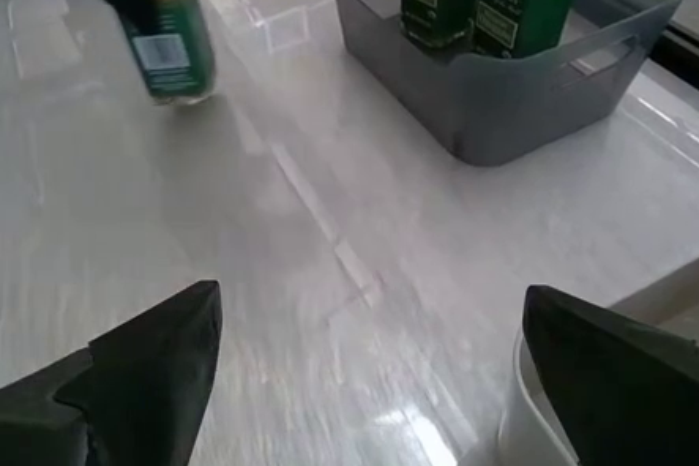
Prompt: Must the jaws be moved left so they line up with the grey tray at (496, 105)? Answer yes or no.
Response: No.

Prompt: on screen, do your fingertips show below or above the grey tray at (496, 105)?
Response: Below.

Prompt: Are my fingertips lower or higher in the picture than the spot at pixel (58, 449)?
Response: Higher.

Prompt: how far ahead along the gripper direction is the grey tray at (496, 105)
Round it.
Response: 17 centimeters.

